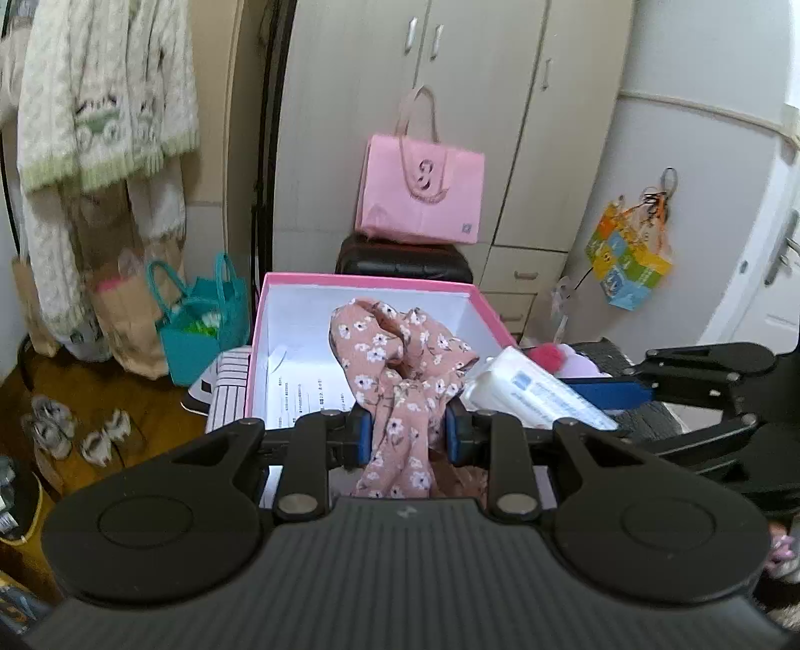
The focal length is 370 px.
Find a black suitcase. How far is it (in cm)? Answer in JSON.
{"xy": [362, 256], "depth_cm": 94.0}
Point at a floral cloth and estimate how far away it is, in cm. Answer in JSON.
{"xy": [404, 364], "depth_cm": 13.9}
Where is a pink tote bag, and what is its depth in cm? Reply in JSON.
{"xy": [420, 192], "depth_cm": 93.5}
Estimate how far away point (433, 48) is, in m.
0.82
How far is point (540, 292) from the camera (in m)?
1.37
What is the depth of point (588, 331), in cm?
120.5
